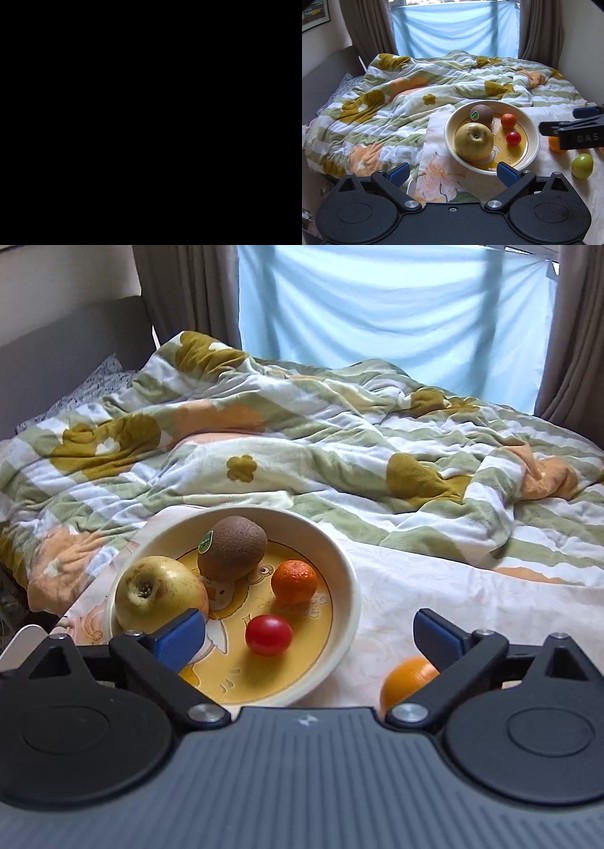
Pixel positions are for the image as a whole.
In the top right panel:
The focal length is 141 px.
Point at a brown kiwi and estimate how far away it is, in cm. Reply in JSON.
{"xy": [481, 114], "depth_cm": 28.7}
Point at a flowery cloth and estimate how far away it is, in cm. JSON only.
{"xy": [438, 170], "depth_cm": 25.8}
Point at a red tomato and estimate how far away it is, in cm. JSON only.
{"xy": [513, 138], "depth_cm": 25.7}
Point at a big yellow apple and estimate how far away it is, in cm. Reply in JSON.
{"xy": [473, 144], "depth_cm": 22.2}
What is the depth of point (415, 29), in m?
1.120
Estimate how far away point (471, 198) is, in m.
0.216
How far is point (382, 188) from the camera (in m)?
0.073
